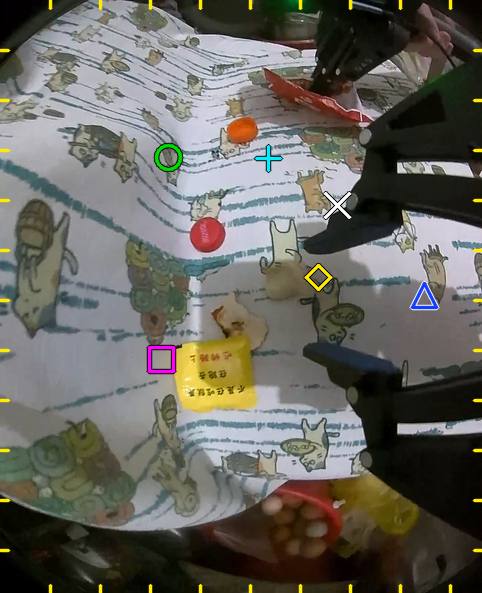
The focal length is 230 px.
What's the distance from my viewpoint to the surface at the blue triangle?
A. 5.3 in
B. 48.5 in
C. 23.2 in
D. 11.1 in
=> A.
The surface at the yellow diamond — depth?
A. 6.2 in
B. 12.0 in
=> A.
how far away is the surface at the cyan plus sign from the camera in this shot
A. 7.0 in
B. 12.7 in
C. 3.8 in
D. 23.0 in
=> A.
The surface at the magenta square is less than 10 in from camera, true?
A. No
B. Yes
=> B.
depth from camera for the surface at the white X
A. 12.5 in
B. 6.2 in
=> B.
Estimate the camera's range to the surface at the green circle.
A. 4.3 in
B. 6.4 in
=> B.
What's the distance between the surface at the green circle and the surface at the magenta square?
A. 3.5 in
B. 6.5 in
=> B.
